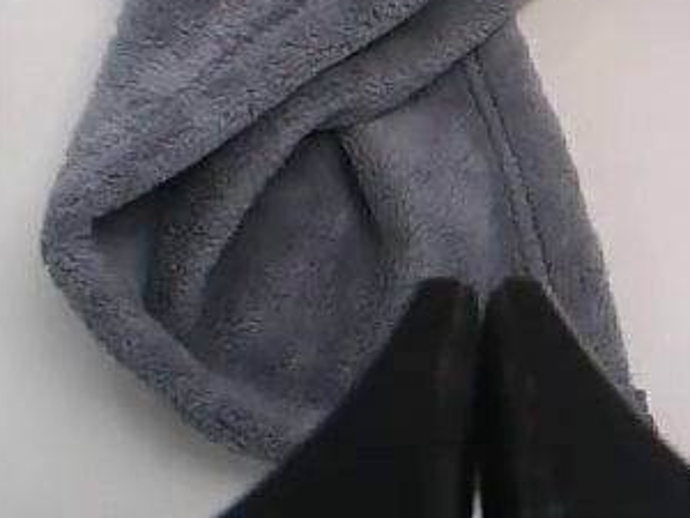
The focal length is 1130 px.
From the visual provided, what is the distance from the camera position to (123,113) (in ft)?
1.036

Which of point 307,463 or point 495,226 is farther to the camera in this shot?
point 495,226

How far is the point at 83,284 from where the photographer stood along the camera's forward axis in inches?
11.27

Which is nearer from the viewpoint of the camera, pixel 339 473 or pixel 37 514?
pixel 339 473

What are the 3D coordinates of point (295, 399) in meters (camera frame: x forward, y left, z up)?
(0.312, 0.013, -0.037)

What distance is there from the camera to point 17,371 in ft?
1.128

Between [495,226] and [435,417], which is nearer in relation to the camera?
[435,417]

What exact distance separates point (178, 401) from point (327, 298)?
47 millimetres

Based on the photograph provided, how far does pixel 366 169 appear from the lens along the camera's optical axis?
0.321 meters

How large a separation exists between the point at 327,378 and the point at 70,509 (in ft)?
0.261

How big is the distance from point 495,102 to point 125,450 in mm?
141

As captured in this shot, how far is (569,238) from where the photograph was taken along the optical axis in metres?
0.311

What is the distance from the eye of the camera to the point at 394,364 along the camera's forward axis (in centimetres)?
9.7

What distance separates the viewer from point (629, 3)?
337 mm

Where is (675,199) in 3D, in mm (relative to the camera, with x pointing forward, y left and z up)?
(319, -94, 16)

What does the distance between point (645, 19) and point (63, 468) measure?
0.211m

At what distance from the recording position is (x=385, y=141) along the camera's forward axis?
0.325 meters

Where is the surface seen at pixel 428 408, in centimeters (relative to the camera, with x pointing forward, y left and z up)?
(9.0, -0.7, -1.1)

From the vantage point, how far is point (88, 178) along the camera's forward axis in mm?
302
